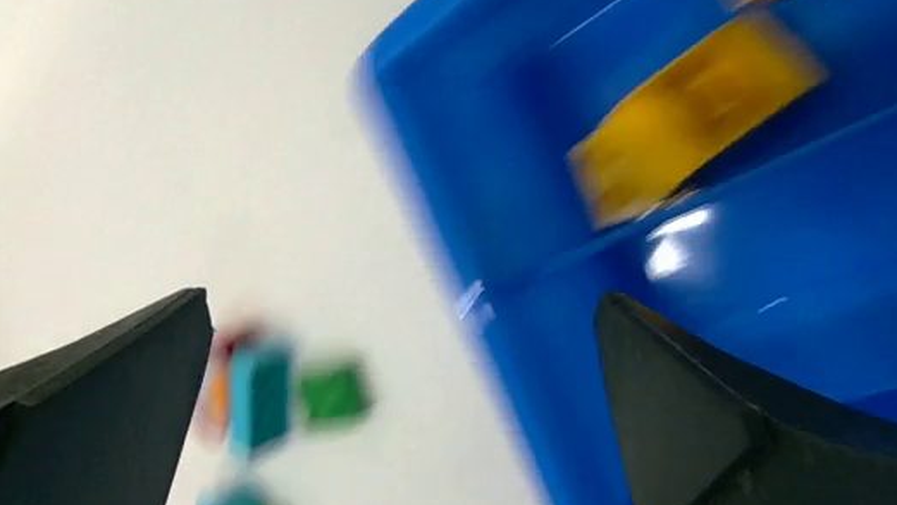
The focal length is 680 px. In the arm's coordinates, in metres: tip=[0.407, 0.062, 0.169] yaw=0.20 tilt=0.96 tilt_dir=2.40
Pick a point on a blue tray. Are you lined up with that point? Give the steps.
Blue tray: at (803, 259)
Spot straight below the gripper: (603, 244)
Offset right in the image ≈ 0.051 m
Offset up in the image ≈ -0.006 m
Image right, in the arm's axes = (cos(yaw), sin(yaw)) = (cos(0.20), sin(0.20)) = (0.980, 0.199)
Image up, in the arm's axes = (-sin(yaw), cos(yaw)) = (-0.199, 0.980)
Move = offset right × image right + offset up × image up = 0.051 × (0.980, 0.199) + (-0.006) × (-0.199, 0.980) = (0.051, 0.004) m
Goal = tip + move = (0.407, 0.062) + (0.051, 0.004) = (0.458, 0.066) m
Distance to move = √(0.051² + 0.004²) = 0.051 m
Lined up (within 0.02 m)? 0.051 ≥ 0.02, so no
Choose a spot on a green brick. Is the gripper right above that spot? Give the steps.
Green brick: at (333, 392)
Spot straight below the gripper: (603, 244)
Offset right in the image ≈ -0.172 m
Offset up in the image ≈ -0.108 m
Image right, in the arm's axes = (cos(yaw), sin(yaw)) = (cos(0.20), sin(0.20)) = (0.980, 0.199)
Image up, in the arm's axes = (-sin(yaw), cos(yaw)) = (-0.199, 0.980)
Move = offset right × image right + offset up × image up = -0.172 × (0.980, 0.199) + (-0.108) × (-0.199, 0.980) = (-0.147, -0.140) m
Goal = tip + move = (0.407, 0.062) + (-0.147, -0.140) = (0.260, -0.078) m
Distance to move = √((-0.147)² + (-0.140)²) = 0.203 m
Lined up (within 0.02 m)? 0.203 ≥ 0.02, so no
